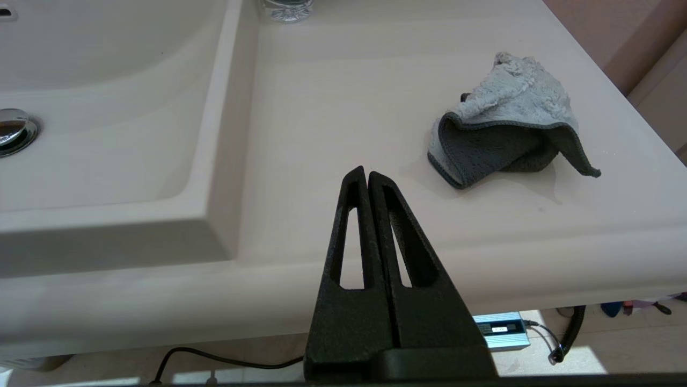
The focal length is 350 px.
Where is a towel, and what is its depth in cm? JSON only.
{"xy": [509, 127], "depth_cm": 25.9}
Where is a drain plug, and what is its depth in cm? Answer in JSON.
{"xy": [20, 129], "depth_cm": 37.2}
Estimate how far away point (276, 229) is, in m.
0.255
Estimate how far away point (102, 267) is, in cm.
23.2
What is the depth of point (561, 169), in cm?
28.9
